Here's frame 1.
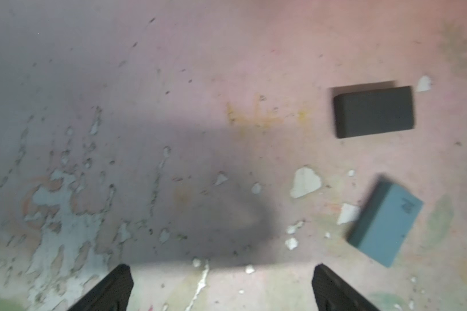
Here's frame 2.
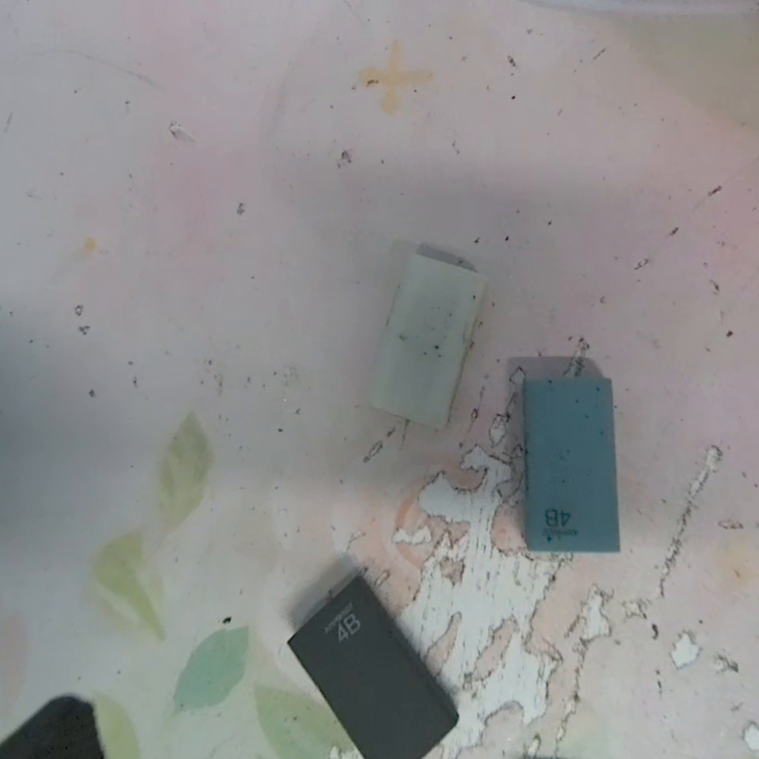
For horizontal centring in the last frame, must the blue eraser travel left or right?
left

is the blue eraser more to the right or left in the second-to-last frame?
right

